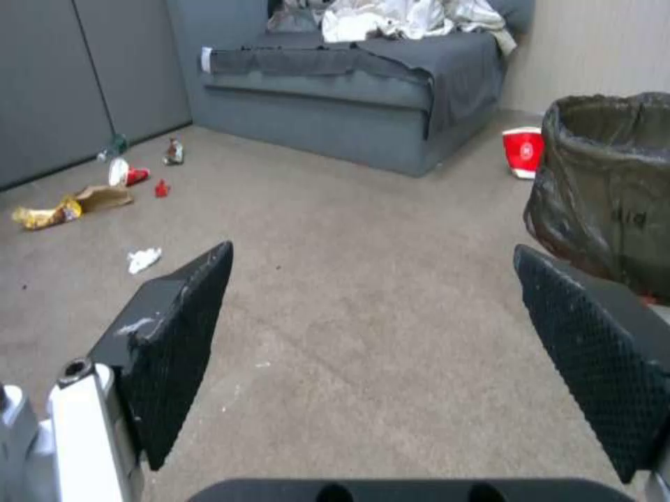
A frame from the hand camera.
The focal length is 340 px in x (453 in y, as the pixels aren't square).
Question: what's the real distance the spot at x=488, y=190 to the spot at x=590, y=255
[A] 0.91 m [B] 0.56 m
Answer: B

Question: what's the real distance the spot at x=278, y=49 to the spot at x=282, y=58
[A] 0.03 m [B] 0.13 m [C] 0.06 m
Answer: A

Question: what's the real distance the spot at x=199, y=141 to the spot at x=511, y=339
[A] 0.78 m [B] 1.49 m [C] 2.84 m
Answer: B

Question: Checking: how far is the spot at x=511, y=339 from my camera right now?
[A] 0.33 m [B] 0.99 m [C] 0.19 m [D] 0.57 m
Answer: D

Question: By what amount is the spot at x=282, y=58 deeper than the spot at x=488, y=190?
[A] 0.05 m [B] 0.15 m [C] 0.09 m [D] 0.25 m
Answer: D

Question: how far away is the spot at x=278, y=49 from the camera in this shot
[A] 1.26 m [B] 2.36 m
Answer: A

Question: Find the distance between the spot at x=590, y=255 and the camera.
[A] 0.47 m [B] 1.02 m
Answer: A

Question: What is the distance between the camera and the spot at x=123, y=110?
[A] 1.60 m [B] 0.89 m [C] 0.50 m
Answer: A

